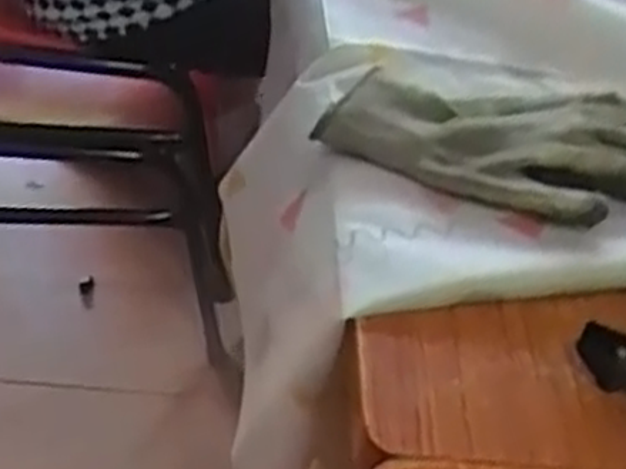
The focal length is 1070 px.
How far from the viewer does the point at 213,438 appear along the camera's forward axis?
3.799 ft

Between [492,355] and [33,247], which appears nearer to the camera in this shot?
[492,355]

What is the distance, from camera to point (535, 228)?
568mm

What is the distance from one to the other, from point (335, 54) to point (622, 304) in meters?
0.240

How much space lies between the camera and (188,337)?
125.7 cm

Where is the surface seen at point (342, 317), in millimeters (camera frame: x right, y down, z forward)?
(14, 40, 519)

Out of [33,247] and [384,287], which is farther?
[33,247]

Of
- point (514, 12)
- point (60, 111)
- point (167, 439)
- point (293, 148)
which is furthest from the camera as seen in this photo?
point (167, 439)

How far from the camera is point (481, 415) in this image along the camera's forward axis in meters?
0.486

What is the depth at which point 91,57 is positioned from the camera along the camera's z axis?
98.5cm

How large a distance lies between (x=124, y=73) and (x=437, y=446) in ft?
2.061

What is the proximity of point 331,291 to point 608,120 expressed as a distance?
20.4cm

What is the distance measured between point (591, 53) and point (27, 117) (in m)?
0.573

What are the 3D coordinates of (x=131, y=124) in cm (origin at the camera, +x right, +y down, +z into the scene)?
(-17.8, -10.8, 104.8)

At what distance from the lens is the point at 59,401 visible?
1203 millimetres

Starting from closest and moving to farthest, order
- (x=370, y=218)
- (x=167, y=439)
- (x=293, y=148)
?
(x=370, y=218) → (x=293, y=148) → (x=167, y=439)

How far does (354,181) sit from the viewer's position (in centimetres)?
60.3

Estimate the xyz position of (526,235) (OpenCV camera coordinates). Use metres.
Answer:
(0.110, 0.001, 0.565)

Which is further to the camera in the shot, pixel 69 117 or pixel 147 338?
pixel 147 338

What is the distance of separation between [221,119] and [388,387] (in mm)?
605

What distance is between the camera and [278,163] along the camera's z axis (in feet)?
2.160

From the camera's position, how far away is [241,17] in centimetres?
97.3

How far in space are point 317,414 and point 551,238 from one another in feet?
0.494
